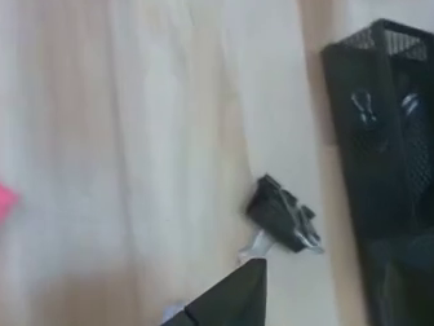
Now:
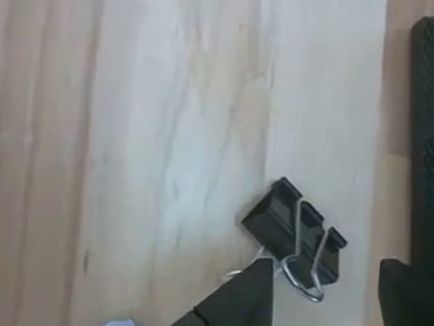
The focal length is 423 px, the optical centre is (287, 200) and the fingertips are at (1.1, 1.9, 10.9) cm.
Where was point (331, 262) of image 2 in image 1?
[309, 229]
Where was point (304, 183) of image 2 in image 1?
[276, 175]
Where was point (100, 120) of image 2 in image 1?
[130, 156]
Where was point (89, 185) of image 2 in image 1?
[133, 206]
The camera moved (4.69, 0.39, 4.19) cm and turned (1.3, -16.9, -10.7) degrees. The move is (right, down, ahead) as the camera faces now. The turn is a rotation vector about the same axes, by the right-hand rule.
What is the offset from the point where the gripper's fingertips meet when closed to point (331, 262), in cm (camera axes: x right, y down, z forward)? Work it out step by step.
In image 1: (309, 229)
Lens distortion: small
Without the rotation = (309, 229) rotated by (-1.3, 16.9, 10.7) degrees = (432, 257)
Shift in x = 432 - 331 = 101 px
Pixels from centre = 432 - 287 = 145 px
Depth = (focal length · move right - pixels from centre · move ahead) / shift = (423 · 4.69 - 145 · 4.19) / 101 = (1983.87 - 607.55) / 101 = 1376.32 / 101 = 13.6 cm
Right of the camera = (x - centre x) · depth / focal length = (331 - 287) · 13.6 / 423 = 1.4 cm
Down from the camera = (y - centre y) · depth / focal length = (262 - 200) · 13.6 / 423 = 2.0 cm
Offset = (right, down, depth) - fingertips = (1.4, 2.0, 13.6) - (1.1, 1.9, 10.9) = (0.3, 0.1, 2.7) cm
Between the fingers? no
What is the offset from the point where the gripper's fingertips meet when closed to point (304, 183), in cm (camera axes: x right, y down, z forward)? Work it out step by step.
In image 1: (276, 175)
Lens distortion: small
Without the rotation = (276, 175) rotated by (-1.3, 16.9, 10.7) degrees = (407, 194)
Shift in x = 407 - 304 = 103 px
Pixels from centre = 407 - 287 = 120 px
Depth = (focal length · move right - pixels from centre · move ahead) / shift = (423 · 4.69 - 120 · 4.19) / 103 = (1983.87 - 502.8) / 103 = 1481.07 / 103 = 14.4 cm
Right of the camera = (x - centre x) · depth / focal length = (304 - 287) · 14.4 / 423 = 0.6 cm
Down from the camera = (y - centre y) · depth / focal length = (183 - 200) · 14.4 / 423 = -0.6 cm
Offset = (right, down, depth) - fingertips = (0.6, -0.6, 14.4) - (1.1, 1.9, 10.9) = (-0.5, -2.5, 3.5) cm
Between the fingers? no
